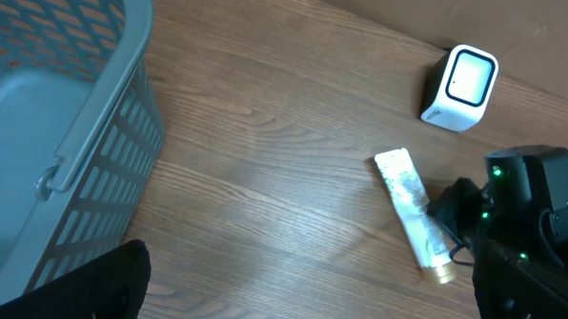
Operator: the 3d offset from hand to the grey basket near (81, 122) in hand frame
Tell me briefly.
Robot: 0.143 m left, 0.002 m up and 0.111 m forward, gripper frame.
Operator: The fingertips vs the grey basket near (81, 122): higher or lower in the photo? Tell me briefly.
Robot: In the photo, the fingertips appear lower than the grey basket near (81, 122).
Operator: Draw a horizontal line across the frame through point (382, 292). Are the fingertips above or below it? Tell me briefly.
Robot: In the frame, the fingertips are above point (382, 292).
